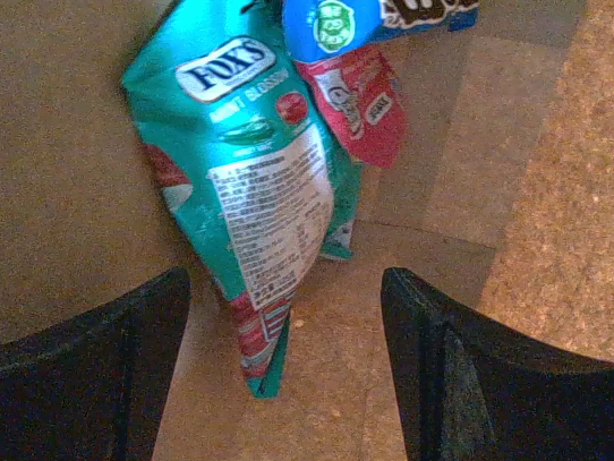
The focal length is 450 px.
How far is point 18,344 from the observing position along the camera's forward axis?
0.265 feet

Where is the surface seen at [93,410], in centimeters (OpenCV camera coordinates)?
(-3.9, 3.3, 8.2)

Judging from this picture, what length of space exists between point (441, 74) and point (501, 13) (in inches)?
1.54

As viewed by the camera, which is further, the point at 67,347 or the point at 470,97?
the point at 470,97

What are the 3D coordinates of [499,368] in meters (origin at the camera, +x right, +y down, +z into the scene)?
(0.030, 0.021, 0.068)

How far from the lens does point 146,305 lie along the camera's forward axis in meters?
0.109

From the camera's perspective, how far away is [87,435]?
3.13 inches

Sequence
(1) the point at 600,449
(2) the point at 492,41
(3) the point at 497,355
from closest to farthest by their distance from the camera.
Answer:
(1) the point at 600,449 < (3) the point at 497,355 < (2) the point at 492,41

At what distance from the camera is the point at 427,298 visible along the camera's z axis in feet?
0.366

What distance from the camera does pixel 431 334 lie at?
101mm

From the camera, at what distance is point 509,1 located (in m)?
0.212

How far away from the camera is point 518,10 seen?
0.213 meters

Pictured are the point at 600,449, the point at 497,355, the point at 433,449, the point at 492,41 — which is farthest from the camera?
the point at 492,41

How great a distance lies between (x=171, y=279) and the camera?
0.132 meters

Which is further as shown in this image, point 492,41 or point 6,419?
point 492,41

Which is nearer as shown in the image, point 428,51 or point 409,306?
point 409,306

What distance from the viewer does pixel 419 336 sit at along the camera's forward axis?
0.363 feet

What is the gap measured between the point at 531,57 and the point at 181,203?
0.187m

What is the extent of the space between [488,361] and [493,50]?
20.0 centimetres

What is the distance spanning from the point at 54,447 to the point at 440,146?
0.227 metres

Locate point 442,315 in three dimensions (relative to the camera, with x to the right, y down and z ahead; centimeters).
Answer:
(3.0, 1.9, 9.9)

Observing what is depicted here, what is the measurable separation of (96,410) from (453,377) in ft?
0.223

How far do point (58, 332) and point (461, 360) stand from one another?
0.078 m
